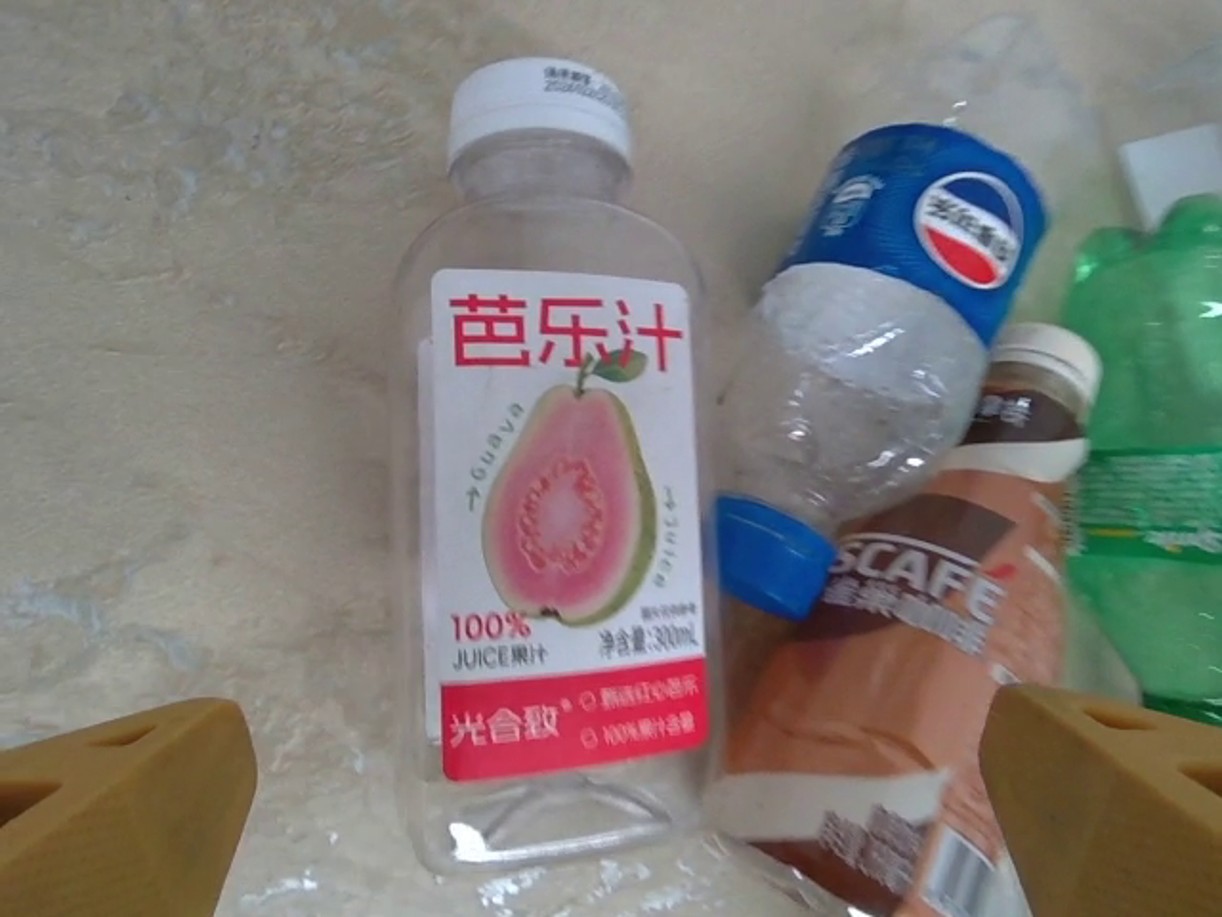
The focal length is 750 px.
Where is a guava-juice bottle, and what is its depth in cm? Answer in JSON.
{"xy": [558, 612], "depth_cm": 13.5}
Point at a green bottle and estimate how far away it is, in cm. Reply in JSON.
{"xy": [1142, 564], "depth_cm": 19.9}
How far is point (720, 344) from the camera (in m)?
0.203
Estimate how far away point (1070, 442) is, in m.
0.190
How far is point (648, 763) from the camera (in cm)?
14.3
